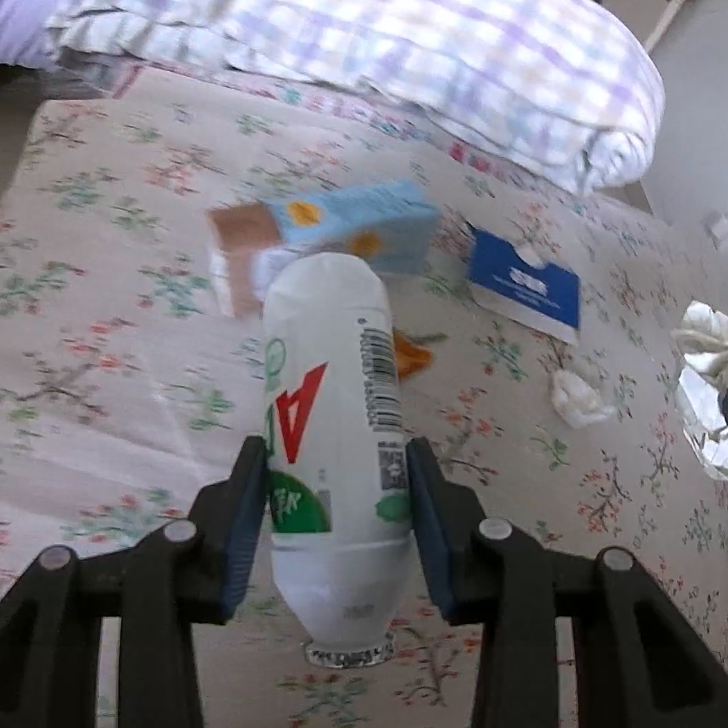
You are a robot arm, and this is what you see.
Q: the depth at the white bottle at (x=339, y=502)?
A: approx. 9.5 centimetres
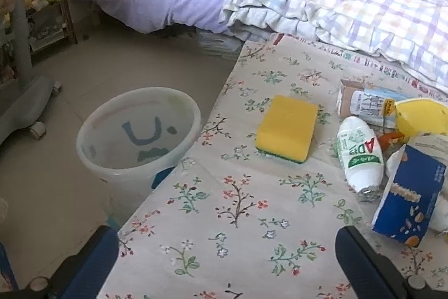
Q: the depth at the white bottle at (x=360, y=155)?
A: approx. 26.3 centimetres
